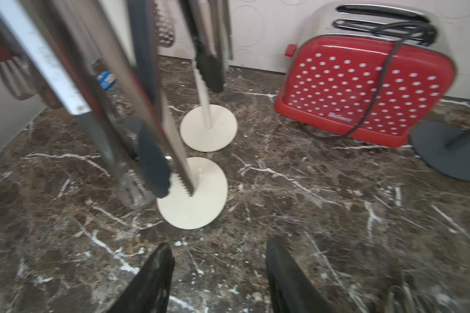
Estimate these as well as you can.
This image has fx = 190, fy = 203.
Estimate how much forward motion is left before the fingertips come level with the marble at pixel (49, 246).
Close to 15.9 centimeters.

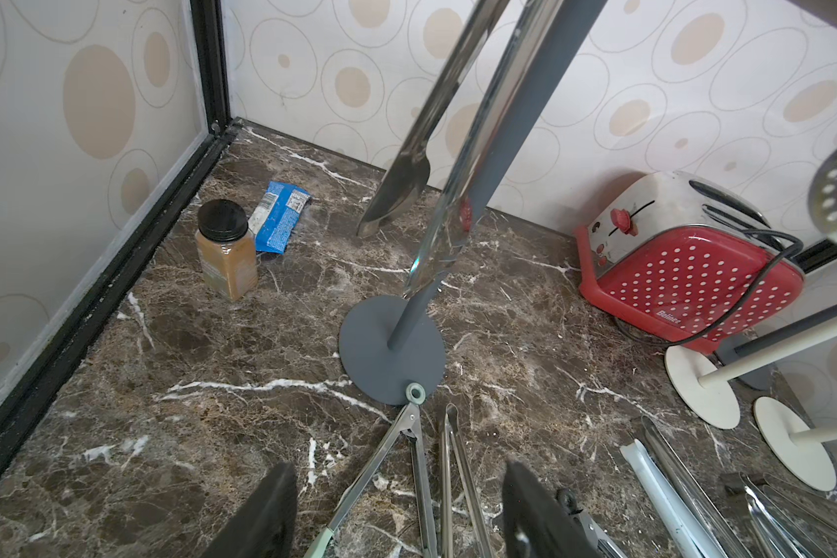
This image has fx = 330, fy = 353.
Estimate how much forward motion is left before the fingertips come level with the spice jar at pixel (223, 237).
Close to 23.7 centimeters.

